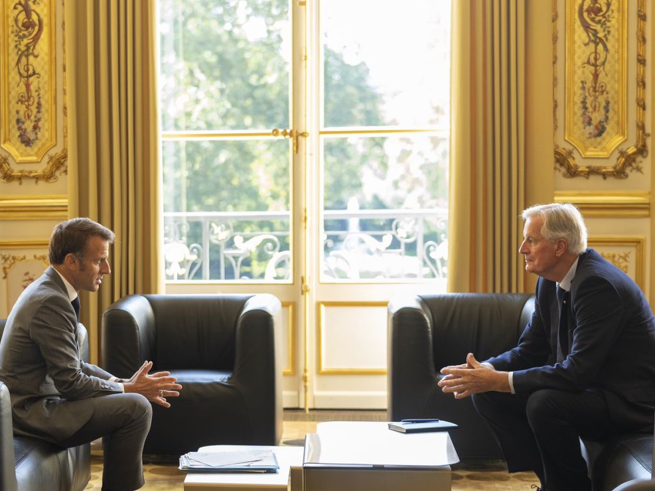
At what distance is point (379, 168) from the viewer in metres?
4.61

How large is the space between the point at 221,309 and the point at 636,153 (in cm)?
243

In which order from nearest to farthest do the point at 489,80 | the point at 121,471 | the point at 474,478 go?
the point at 121,471
the point at 474,478
the point at 489,80

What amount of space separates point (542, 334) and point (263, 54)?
2.49 meters

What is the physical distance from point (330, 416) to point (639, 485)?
3147 millimetres

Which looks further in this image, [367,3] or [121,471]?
[367,3]

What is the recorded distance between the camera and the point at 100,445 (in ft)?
12.6

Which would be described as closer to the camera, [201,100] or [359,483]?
[359,483]

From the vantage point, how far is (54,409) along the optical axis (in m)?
2.52

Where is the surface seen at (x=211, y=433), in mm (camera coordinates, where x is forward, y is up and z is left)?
(3465, -842, 520)

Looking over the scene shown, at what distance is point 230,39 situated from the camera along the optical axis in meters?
4.62

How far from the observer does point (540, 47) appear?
4.24 metres

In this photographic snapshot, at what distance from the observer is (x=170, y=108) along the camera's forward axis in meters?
4.65

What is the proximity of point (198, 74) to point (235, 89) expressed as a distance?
0.24 metres

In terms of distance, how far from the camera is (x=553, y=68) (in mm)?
4329

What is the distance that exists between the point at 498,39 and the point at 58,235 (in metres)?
2.66

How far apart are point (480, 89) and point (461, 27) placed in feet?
1.17

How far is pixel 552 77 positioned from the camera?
429 cm

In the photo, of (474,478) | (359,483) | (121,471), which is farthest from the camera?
(474,478)

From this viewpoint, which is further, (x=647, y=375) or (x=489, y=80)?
(x=489, y=80)

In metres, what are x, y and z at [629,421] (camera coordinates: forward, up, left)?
(2.47, -0.56, -0.96)

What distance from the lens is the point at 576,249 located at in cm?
272

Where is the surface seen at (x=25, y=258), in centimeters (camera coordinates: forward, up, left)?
(464, -8, 181)
